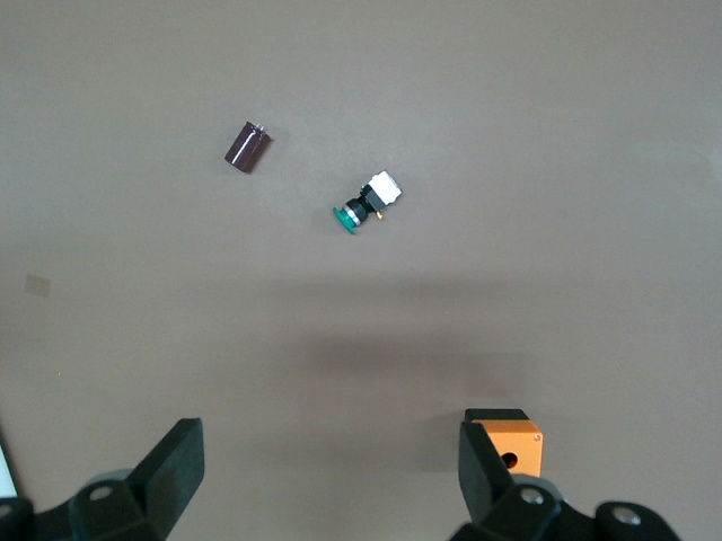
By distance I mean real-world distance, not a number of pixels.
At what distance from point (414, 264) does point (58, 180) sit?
17.42 inches

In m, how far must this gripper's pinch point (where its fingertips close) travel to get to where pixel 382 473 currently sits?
0.467

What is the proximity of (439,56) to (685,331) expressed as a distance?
0.461m

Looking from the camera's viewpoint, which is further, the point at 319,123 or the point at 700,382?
the point at 700,382

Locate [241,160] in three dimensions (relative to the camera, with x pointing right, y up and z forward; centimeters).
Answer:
(-13.9, 12.7, 49.7)

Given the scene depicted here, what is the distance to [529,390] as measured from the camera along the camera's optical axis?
0.562 meters

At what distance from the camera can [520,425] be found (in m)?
0.524

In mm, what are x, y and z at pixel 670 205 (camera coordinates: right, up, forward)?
(374, 81, 527)

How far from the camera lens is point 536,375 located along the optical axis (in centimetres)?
55.9

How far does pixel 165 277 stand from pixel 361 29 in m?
0.377

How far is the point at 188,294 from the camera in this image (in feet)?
1.779

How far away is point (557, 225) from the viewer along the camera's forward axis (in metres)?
0.530

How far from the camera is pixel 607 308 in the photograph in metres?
0.546

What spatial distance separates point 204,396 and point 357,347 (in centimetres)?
20.8

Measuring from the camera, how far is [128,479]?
0.113 m

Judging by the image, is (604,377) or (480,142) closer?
(480,142)

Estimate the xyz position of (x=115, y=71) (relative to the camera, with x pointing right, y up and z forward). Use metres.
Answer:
(-0.288, 0.234, 0.502)

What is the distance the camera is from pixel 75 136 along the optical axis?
513 millimetres

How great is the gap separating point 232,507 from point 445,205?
489mm

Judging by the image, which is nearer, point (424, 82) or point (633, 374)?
point (424, 82)

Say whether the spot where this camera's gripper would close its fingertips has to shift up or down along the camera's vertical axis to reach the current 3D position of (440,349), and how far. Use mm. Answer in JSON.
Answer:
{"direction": "down", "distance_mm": 39}

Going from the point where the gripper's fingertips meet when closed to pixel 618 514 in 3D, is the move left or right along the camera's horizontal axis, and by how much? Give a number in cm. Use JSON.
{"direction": "right", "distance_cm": 6.7}

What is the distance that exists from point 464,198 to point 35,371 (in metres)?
0.586

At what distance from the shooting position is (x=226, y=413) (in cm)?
56.6

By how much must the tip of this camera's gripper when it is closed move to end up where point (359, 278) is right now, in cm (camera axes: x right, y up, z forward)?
(0.5, 5.1, 37.6)
